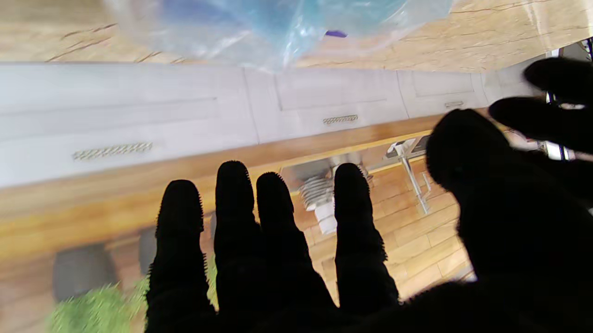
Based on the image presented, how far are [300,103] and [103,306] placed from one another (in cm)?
37.7

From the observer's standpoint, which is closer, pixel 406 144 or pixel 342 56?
pixel 342 56

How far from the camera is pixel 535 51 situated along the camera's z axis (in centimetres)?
60.9

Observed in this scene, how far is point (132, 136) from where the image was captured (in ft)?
1.030

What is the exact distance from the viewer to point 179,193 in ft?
0.366

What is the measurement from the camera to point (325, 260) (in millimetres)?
386

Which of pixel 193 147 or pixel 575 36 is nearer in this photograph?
pixel 193 147

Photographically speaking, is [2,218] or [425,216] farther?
[425,216]

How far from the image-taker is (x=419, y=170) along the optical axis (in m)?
0.525

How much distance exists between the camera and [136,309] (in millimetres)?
285

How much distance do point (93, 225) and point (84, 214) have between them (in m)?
0.016

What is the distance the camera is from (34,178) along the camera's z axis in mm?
270

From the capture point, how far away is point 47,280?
26.2 centimetres

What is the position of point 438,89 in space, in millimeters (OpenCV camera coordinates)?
(357, -190, 630)

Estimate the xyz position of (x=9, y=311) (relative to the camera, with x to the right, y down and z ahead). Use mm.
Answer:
(-286, 146, 245)

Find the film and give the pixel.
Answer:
[279,23]

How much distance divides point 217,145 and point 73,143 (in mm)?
160

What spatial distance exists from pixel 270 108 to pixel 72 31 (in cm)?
24.4
